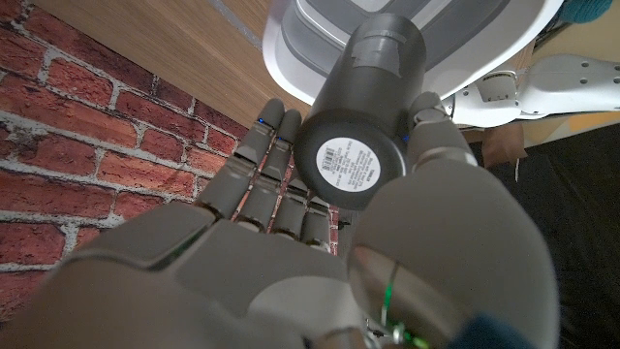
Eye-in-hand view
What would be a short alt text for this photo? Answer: Robot hand with a dark cylinder
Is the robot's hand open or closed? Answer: It is partly closed, with its fingers and thumb around an object.
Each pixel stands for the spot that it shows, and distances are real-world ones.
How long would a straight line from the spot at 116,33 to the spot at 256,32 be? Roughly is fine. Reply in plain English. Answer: Around 278 mm.
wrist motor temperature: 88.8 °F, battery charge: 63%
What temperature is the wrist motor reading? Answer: 88.8 °F
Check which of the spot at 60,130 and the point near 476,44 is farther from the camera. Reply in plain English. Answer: My answer is the spot at 60,130.
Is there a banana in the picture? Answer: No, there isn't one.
